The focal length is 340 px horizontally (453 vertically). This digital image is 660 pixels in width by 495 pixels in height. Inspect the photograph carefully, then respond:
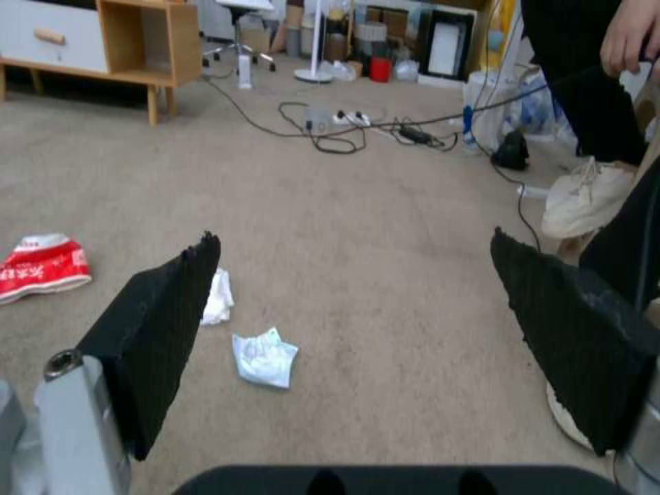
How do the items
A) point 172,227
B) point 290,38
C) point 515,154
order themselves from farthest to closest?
point 290,38 > point 515,154 > point 172,227

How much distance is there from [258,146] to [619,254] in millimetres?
1285

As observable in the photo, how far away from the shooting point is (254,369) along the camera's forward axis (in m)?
0.596

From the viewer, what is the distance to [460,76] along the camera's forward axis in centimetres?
343.9

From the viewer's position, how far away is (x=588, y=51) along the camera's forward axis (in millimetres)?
786

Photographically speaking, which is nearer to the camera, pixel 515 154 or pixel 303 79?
pixel 515 154

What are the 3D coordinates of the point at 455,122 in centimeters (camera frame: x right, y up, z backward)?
(83.5, 63.1, -223.4)

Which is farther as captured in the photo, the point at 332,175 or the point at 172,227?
the point at 332,175

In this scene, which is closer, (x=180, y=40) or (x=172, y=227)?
(x=172, y=227)

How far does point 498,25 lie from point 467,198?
321.7 cm

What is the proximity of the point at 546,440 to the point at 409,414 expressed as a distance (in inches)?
9.36

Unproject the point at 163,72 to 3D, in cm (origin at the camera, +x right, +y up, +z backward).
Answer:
(-79.5, 62.8, -159.2)

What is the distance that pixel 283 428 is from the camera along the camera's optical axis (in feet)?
1.758

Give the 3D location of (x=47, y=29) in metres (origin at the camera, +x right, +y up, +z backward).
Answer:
(-1.198, 0.693, -1.415)

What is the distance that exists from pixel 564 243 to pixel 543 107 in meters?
1.510

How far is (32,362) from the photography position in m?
0.572

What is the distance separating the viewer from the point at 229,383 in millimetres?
586

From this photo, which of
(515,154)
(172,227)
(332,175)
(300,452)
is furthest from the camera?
(515,154)

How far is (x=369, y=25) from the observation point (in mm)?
3358

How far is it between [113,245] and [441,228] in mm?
958

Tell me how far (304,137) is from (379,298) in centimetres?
102.9

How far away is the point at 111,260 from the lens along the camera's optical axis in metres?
0.799

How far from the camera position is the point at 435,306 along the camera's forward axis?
806mm
